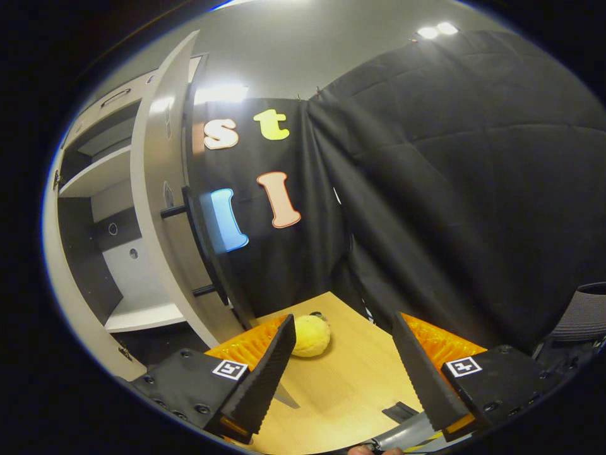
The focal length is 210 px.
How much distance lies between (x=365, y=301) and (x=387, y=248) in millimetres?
471

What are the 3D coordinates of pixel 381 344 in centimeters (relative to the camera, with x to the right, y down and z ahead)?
(23.7, 43.7, 51.8)

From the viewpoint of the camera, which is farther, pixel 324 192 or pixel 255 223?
pixel 324 192

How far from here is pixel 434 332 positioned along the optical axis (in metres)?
0.088

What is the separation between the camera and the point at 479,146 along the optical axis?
388mm

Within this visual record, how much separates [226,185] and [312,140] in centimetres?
60.2

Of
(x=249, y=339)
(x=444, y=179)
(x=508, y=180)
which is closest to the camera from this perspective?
(x=249, y=339)

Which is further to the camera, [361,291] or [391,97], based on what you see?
[361,291]

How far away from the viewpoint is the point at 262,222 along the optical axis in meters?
0.928

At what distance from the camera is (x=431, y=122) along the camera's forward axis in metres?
0.507

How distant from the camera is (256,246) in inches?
35.58

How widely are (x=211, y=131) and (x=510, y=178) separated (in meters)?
1.233

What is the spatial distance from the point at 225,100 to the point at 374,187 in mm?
1042

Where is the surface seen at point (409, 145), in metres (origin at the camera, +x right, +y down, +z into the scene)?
(0.378, -0.353, 0.612)

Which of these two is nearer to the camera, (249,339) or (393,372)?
(249,339)

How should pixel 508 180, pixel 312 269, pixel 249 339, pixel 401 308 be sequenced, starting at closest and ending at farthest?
pixel 249 339
pixel 508 180
pixel 401 308
pixel 312 269

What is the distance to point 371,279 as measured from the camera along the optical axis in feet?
3.241

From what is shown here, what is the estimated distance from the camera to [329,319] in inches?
30.05

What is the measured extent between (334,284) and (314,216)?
44.6 cm

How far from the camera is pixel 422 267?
68.0 cm

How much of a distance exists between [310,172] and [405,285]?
817 mm

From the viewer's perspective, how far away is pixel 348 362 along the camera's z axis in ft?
1.576

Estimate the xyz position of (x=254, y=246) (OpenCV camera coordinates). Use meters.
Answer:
(-0.226, 0.097, 0.897)
